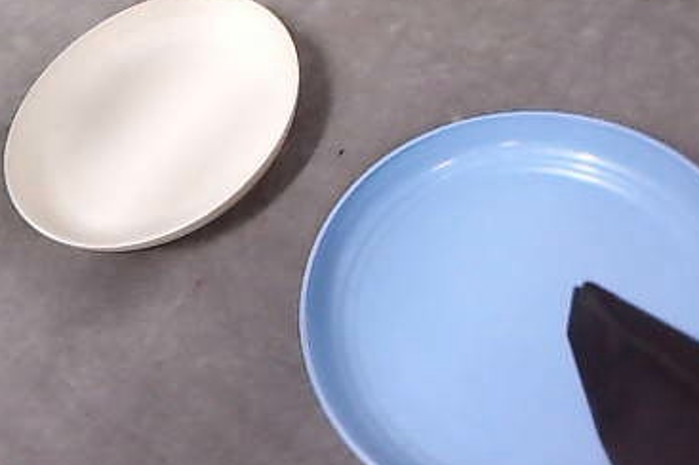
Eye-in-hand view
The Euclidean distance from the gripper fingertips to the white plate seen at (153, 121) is 44 centimeters.
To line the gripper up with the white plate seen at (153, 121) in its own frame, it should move 7 centimeters to the left and 14 centimeters down.
